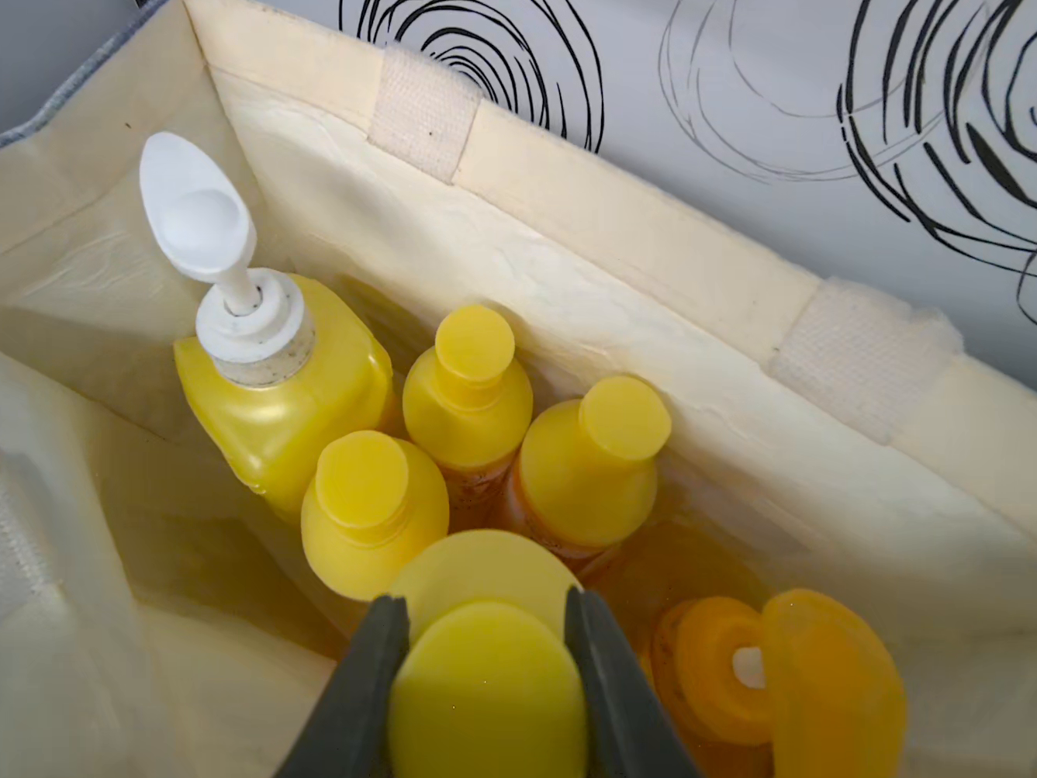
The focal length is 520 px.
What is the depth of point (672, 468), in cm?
19.9
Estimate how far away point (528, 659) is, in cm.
7.3
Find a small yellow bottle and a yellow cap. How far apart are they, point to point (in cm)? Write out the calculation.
Small yellow bottle: at (470, 399), depth ≈ 18.4 cm
Yellow cap: at (485, 726), depth ≈ 7.1 cm
Offset in the image plane ≈ 2.6 cm
Depth offset = 18.4 − 7.1 = 11.3 cm
Distance = √(offset in the image plane² + depth offset²) = √(2.6² + 11.3²) = 11.6 cm
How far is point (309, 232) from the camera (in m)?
0.242
